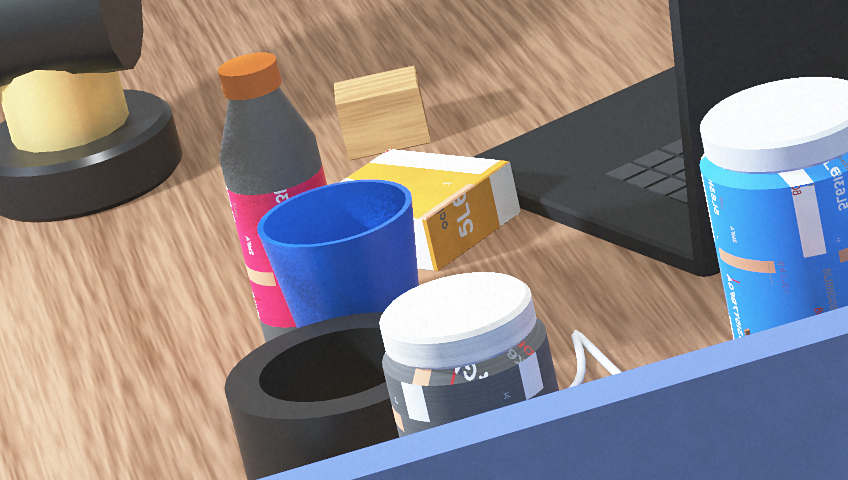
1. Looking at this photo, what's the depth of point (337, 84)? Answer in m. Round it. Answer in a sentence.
The range from the camera to point (337, 84) is 2.1 m.
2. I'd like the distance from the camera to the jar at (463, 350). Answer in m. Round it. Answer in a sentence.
The range from the camera to the jar at (463, 350) is 1.5 m.
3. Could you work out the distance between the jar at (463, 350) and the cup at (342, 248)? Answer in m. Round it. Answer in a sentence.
Taking depth into account, the jar at (463, 350) and the cup at (342, 248) are 0.3 m apart.
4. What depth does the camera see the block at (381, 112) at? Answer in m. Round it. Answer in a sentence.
The block at (381, 112) lies at roughly 2.1 m from the camera.
